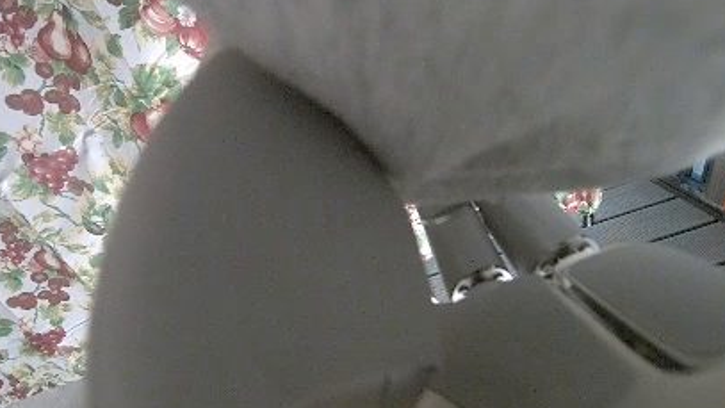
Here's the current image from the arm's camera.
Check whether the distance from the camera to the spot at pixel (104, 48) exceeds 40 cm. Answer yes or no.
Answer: Yes.
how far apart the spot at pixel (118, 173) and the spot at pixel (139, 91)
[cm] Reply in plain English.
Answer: roughly 18.7 cm
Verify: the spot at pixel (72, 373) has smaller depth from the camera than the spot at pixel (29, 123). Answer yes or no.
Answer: No.
